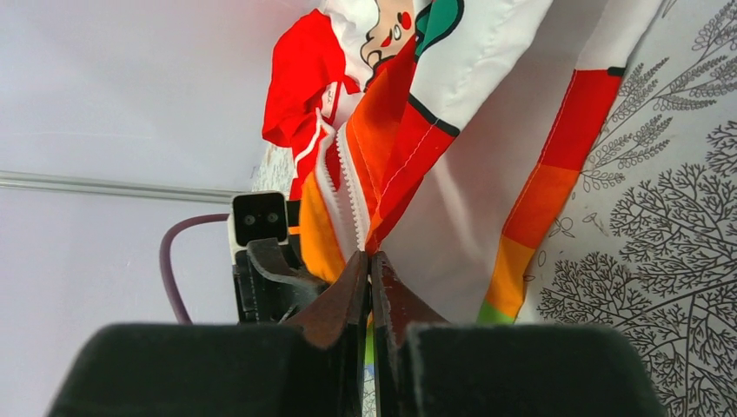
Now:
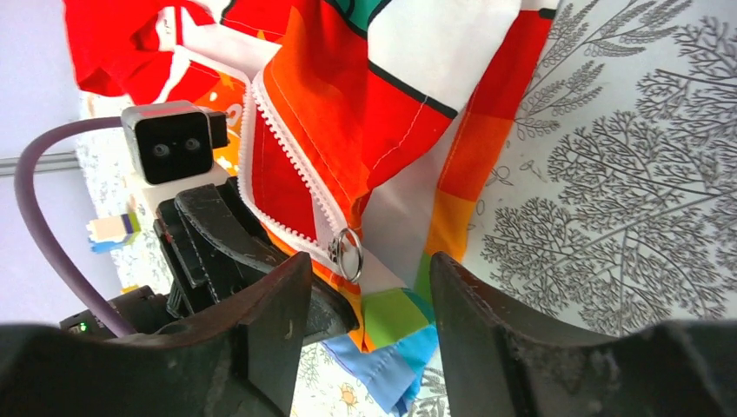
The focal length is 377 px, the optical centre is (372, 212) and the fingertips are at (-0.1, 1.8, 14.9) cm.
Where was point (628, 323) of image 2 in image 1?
[695, 415]
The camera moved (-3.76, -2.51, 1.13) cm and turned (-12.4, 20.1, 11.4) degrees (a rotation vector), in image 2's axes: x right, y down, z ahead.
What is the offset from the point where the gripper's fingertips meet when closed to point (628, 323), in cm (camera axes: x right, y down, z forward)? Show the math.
In image 1: (695, 415)
Lens distortion: small
Corrected for the turn = (695, 415) rotated by (12.4, -20.1, -11.4) degrees = (518, 253)
Shift in x = 518 - 628 = -110 px
Pixels from centre = 518 - 372 = 146 px
Depth = (focal length · move right - pixels from centre · move ahead) / shift = (377 · (-3.76) - 146 · 1.13) / (-110) = (-1417.52 - 164.98) / (-110) = -1582.5 / (-110) = 14.4 cm
Right of the camera = (x - centre x) · depth / focal length = (628 - 372) · 14.4 / 377 = 9.8 cm
Down from the camera = (y - centre y) · depth / focal length = (323 - 212) · 14.4 / 377 = 4.2 cm
Offset = (right, down, depth) - fingertips = (9.8, 4.2, 14.4) - (-0.1, 1.8, 14.9) = (9.9, 2.4, -0.5) cm
Between the fingers? no
